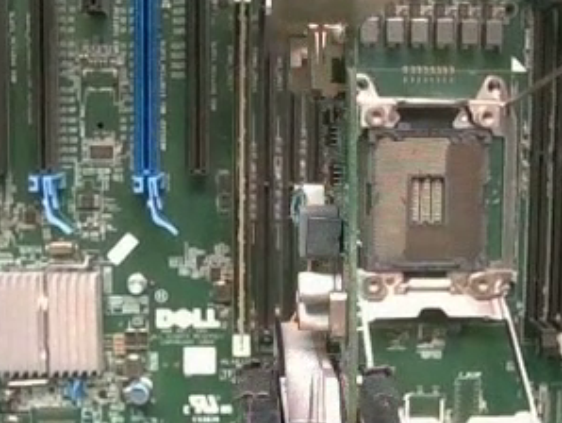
Camera-to-spot at pixel (561, 17) range?
=> 12.0 inches
the spot at pixel (121, 108) further than 30 inches from cam
Reply YES or NO.
=> NO
Estimate depth: the spot at pixel (121, 329).
=> 12.2 inches
Camera distance of the spot at pixel (468, 374)?
=> 12.8 inches
what's the real distance the spot at pixel (561, 17) to the spot at pixel (387, 276)
=> 5.1 inches
